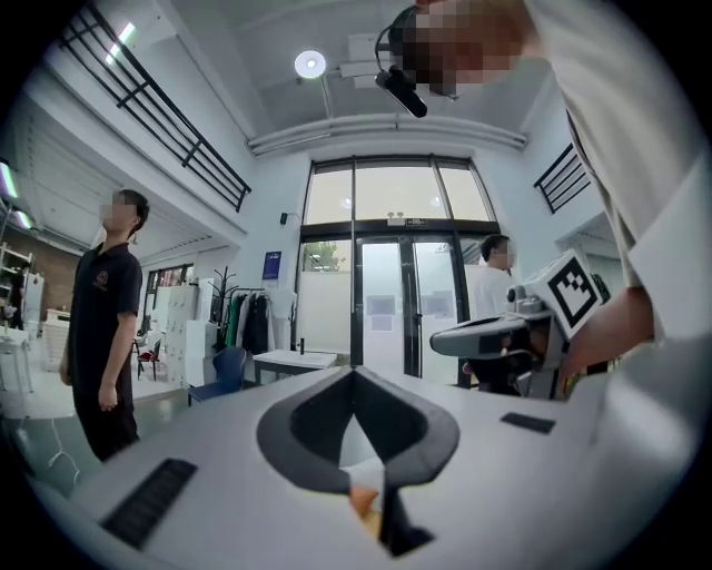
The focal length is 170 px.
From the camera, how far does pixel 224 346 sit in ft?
5.76

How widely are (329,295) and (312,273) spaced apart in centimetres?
48.1

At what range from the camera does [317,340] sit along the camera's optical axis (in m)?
2.41

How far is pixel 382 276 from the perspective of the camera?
245.1 centimetres

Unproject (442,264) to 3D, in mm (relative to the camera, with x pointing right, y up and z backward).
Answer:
(1334, 318, -2376)

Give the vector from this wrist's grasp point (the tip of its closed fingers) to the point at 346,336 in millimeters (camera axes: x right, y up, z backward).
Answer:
(-126, -696, -2258)

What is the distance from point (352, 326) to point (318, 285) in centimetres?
83.1

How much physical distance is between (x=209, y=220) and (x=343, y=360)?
9.180 ft

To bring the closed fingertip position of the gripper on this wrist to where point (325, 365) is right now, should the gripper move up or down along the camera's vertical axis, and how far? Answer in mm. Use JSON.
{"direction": "down", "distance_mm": 592}

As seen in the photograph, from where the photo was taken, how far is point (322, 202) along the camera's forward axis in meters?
2.93

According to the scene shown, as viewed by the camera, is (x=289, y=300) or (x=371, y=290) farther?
(x=371, y=290)

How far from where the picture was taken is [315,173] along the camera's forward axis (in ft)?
10.28

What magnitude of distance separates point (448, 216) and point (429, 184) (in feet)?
2.69

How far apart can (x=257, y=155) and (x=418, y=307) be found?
4.54 meters

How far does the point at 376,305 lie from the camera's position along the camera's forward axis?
2.37 meters

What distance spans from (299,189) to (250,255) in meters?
1.43

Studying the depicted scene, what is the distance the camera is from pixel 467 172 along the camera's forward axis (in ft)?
9.10

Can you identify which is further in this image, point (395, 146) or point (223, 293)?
point (395, 146)

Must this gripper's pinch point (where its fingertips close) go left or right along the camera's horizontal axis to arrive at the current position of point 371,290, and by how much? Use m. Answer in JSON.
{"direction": "right", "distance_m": 0.230}

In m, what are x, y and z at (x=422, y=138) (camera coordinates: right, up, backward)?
(1.350, 2.939, -2.583)

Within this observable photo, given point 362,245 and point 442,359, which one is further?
point 362,245

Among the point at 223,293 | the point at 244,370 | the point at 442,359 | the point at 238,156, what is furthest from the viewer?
the point at 238,156

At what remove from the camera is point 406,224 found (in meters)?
2.49

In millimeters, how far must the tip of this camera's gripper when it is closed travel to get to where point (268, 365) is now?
1545

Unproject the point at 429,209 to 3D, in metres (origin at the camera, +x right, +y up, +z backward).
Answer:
(1.308, 1.312, -2.627)

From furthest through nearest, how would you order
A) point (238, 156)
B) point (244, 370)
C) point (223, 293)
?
point (238, 156) > point (223, 293) > point (244, 370)

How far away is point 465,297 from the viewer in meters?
2.18
